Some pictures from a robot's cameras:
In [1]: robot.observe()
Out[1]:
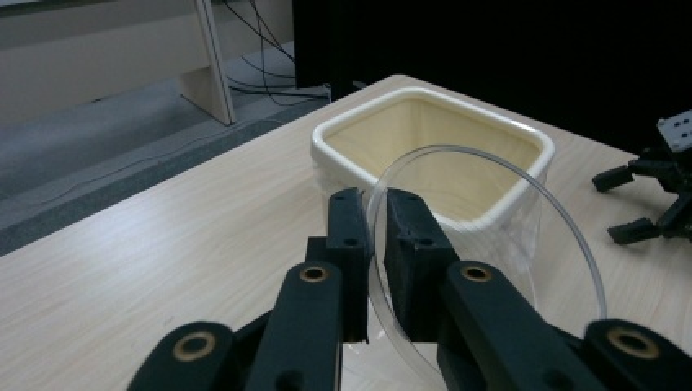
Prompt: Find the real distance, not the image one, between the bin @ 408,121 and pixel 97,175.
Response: around 1672 mm

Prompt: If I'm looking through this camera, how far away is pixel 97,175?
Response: around 1565 mm

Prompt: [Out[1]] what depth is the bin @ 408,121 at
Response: around 377 mm

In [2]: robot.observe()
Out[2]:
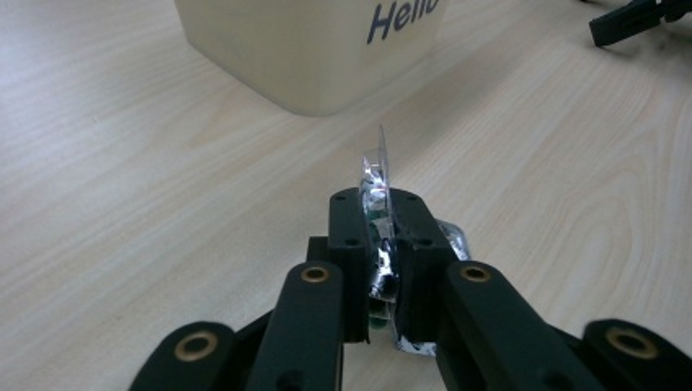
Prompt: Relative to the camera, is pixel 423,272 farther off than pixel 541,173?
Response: no

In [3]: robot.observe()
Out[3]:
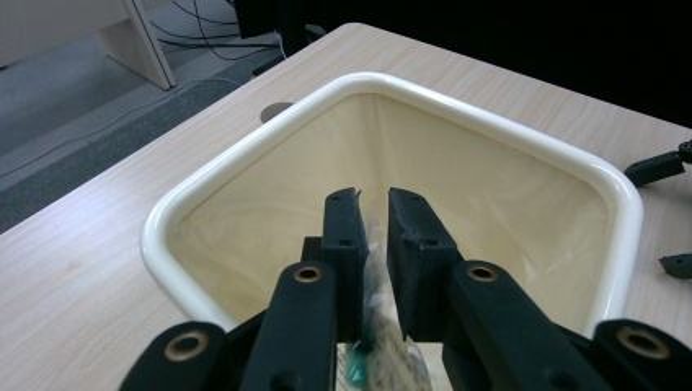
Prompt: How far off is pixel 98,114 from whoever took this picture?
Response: around 1508 mm

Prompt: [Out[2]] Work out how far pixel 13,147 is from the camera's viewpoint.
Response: around 173 mm

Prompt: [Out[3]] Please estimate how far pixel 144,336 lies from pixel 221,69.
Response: around 1697 mm

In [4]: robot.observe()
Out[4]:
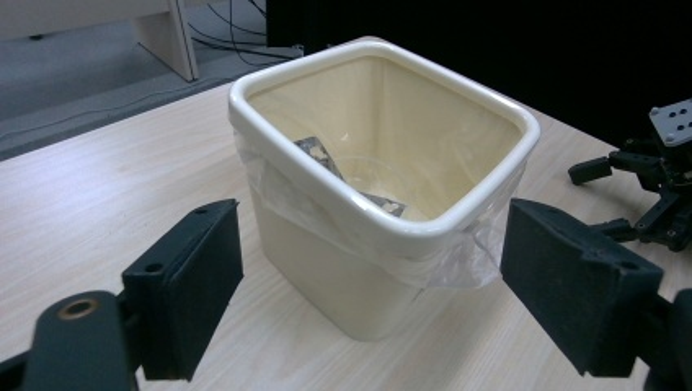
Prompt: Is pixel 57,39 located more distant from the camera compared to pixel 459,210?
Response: yes

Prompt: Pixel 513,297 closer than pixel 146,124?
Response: yes

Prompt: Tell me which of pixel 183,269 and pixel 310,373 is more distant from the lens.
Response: pixel 310,373

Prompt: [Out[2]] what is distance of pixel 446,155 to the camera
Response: around 197 mm

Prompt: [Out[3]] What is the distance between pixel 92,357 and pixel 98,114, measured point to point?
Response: around 1607 mm

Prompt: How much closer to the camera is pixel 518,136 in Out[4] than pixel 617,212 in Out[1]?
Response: 200 mm

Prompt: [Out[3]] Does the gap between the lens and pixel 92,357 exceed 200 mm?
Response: yes

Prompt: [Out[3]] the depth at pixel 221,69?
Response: around 1721 mm

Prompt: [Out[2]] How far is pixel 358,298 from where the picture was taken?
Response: around 80 mm

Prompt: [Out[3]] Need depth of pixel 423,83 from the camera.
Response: around 459 mm

